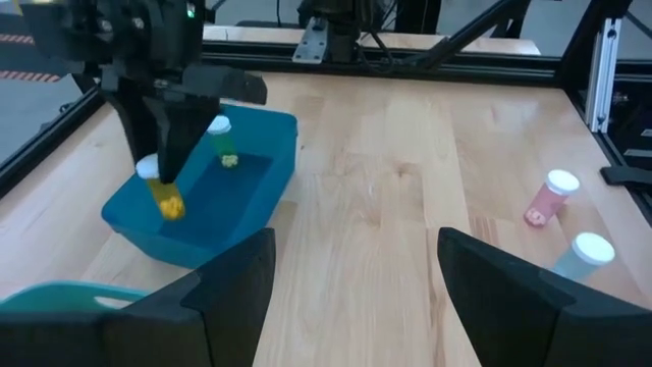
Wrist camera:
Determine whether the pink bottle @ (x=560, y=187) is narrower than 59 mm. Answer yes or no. yes
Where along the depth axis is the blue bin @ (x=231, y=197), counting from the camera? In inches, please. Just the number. 14.9
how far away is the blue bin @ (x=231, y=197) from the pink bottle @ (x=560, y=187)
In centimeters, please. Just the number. 33.3
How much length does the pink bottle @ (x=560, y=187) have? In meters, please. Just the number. 0.066
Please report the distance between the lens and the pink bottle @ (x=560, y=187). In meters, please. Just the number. 0.300
